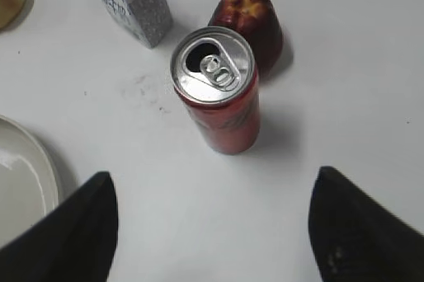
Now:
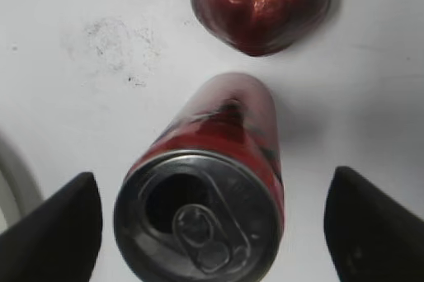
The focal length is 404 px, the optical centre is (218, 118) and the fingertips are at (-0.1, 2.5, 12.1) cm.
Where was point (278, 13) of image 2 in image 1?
[251, 24]
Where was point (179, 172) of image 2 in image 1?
[203, 41]
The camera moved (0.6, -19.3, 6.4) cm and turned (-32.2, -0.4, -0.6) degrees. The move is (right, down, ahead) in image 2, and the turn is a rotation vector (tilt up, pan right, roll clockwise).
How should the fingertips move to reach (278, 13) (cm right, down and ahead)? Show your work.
Match in image 1: (251, 24)
Lens distortion: small
With the camera's turn undone = (251, 24) rotated by (32.2, 0.4, 0.6) degrees = (270, -290)
Shift in y = -290 − 13 = -303 px
Pixels from centre = -290 − 118 = -408 px
Depth = (focal length × move down − pixels from centre × move ahead) / shift = (404 × (-19.3) − (-408) × 6.4) / (-303) = (-7797.2 − (-2611.2)) / (-303) = -5186 / (-303) = 17.1 cm
Right of the camera = (x − centre x) × depth / focal length = (278 − 218) × 17.1 / 404 = 2.5 cm
Down from the camera = (y − centre y) × depth / focal length = (13 − 118) × 17.1 / 404 = -4.4 cm
Offset = (right, down, depth) − fingertips = (2.5, -4.4, 17.1) − (-0.1, 2.5, 12.1) = (2.6, -6.9, 5.0) cm
If I closed now, would that point be between the fingertips? no
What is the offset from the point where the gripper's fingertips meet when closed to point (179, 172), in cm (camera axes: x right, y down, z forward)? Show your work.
Match in image 1: (203, 41)
Lens distortion: small
With the camera's turn undone = (203, 41) rotated by (32.2, 0.4, 0.6) degrees = (204, -259)
Shift in y = -259 − 172 = -431 px
Pixels from centre = -259 − 118 = -377 px
Depth = (focal length × move down − pixels from centre × move ahead) / shift = (404 × (-19.3) − (-377) × 6.4) / (-431) = (-7797.2 − (-2412.8)) / (-431) = -5384.4 / (-431) = 12.5 cm
Right of the camera = (x − centre x) × depth / focal length = (179 − 218) × 12.5 / 404 = -1.2 cm
Down from the camera = (y − centre y) × depth / focal length = (172 − 118) × 12.5 / 404 = 1.7 cm
Offset = (right, down, depth) − fingertips = (-1.2, 1.7, 12.5) − (-0.1, 2.5, 12.1) = (-1.1, -0.8, 0.4) cm
If I closed now, would that point be between the fingertips? maybe
